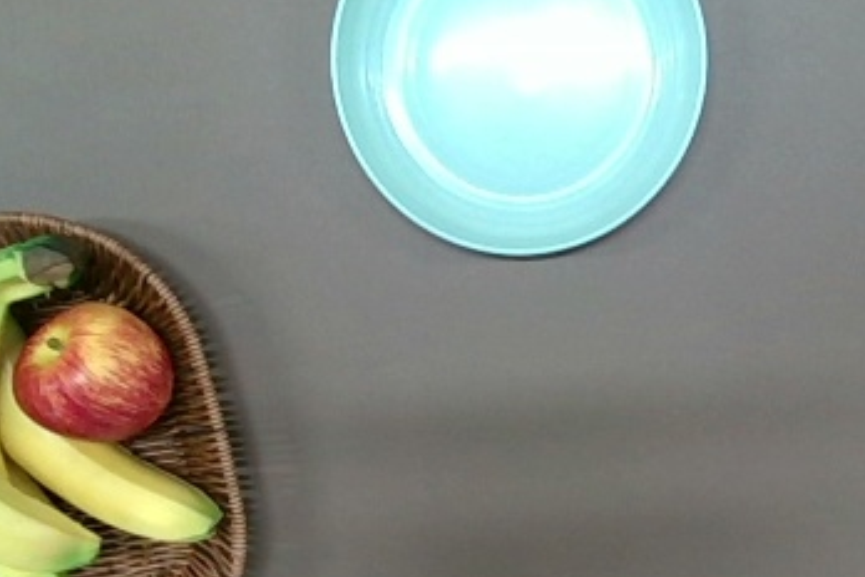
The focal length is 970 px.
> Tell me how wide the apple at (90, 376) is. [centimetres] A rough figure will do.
About 7 centimetres
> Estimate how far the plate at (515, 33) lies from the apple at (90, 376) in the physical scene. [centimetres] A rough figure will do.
About 29 centimetres
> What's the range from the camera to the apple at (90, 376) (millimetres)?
About 504 millimetres
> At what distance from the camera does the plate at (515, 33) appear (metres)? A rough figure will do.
About 0.52 metres
